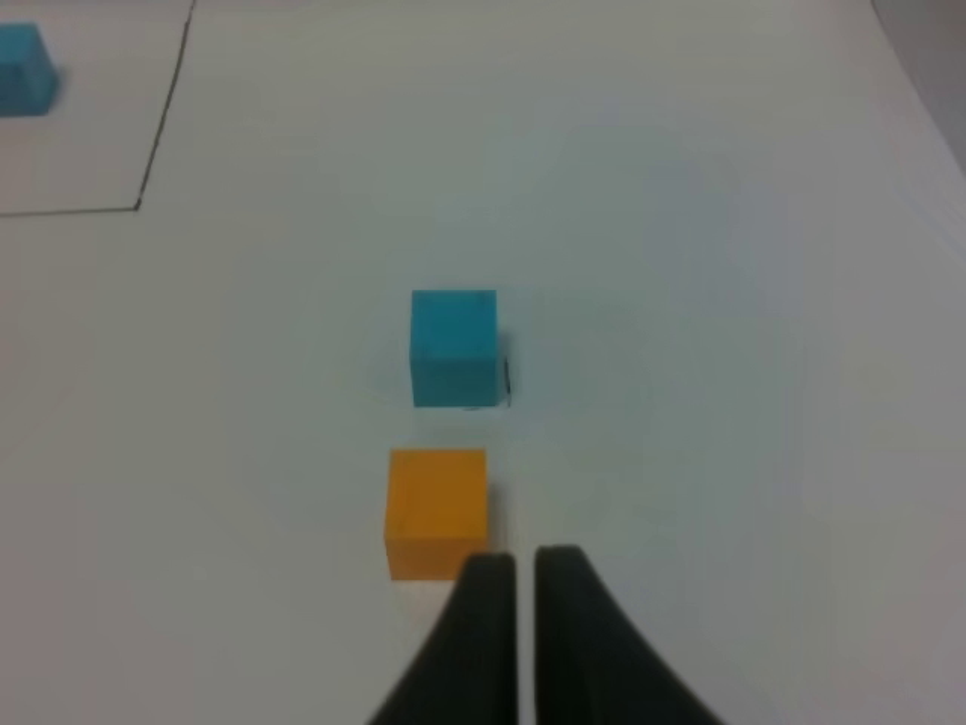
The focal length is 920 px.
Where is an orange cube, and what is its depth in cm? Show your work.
Location: (435, 512)
Opposite edges: (436, 450), (436, 579)
Span in the image = 579 - 450 = 129 px
Physical span ≈ 5.3 cm
Distance from the camera = focal length · physical span / span in the image = 920 · 5.3 / 129 = 37.8 cm
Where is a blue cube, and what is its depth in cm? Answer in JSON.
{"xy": [455, 348], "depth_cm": 41.6}
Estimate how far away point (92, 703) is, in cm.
35.4
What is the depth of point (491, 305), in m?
0.433
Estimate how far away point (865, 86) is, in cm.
60.7
